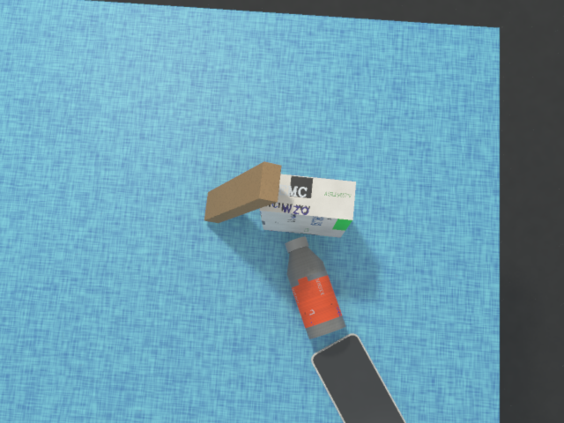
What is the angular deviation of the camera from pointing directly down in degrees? 11 deg.
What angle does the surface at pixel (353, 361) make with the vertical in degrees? 90 deg.
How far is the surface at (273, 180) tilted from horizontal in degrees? 24 deg.
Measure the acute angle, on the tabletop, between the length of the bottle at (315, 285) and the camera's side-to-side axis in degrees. 71 deg.
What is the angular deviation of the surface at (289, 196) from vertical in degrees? 90 deg.
